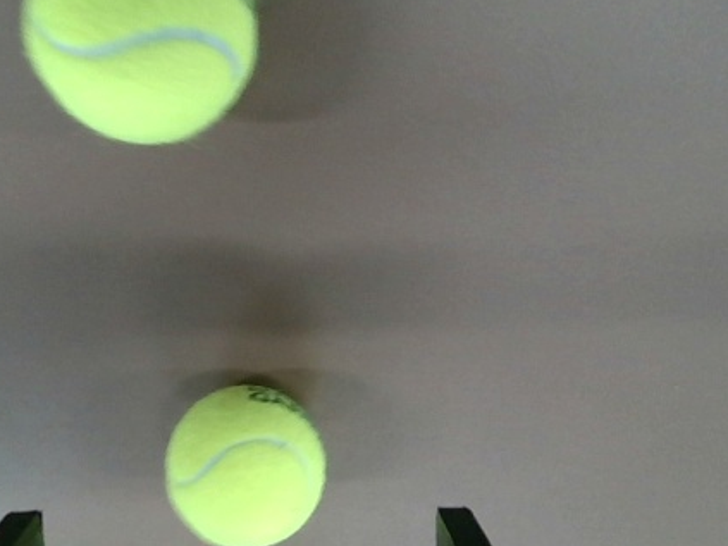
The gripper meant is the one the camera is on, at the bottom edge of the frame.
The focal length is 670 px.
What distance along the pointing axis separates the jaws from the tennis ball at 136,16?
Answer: 0.025 m
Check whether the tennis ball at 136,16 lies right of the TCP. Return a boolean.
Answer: false
